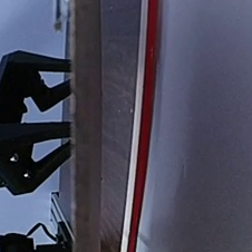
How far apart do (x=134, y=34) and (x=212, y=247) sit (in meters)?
0.243

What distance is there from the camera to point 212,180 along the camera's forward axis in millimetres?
277

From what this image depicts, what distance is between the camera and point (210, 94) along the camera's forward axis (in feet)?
0.924

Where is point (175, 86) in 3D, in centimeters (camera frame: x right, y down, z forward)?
(4.4, -3.4, 33.0)

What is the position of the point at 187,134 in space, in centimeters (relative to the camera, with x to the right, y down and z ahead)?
(5.2, 0.7, 31.4)

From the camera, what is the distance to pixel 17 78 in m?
0.334

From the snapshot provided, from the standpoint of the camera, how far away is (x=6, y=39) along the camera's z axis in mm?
749

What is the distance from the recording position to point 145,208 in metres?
0.390

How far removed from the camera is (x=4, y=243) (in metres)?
0.634

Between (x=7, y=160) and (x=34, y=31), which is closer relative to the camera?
(x=7, y=160)

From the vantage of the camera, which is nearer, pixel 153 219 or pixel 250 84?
pixel 250 84

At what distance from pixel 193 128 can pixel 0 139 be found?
0.496ft

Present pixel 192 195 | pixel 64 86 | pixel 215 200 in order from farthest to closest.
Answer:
pixel 64 86, pixel 192 195, pixel 215 200

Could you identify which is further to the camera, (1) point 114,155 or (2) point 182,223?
(1) point 114,155

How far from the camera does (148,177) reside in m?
0.384

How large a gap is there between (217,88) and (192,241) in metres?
0.125

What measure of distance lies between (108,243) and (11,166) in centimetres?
26.0

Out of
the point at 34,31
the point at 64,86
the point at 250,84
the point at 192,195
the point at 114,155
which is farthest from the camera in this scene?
the point at 34,31

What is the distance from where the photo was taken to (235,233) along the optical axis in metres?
0.247

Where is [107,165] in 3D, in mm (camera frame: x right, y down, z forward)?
(-24, 53, 504)

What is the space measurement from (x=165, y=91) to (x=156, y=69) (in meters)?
0.027

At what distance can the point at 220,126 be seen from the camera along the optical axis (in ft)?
0.882

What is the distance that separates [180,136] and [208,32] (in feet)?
0.306
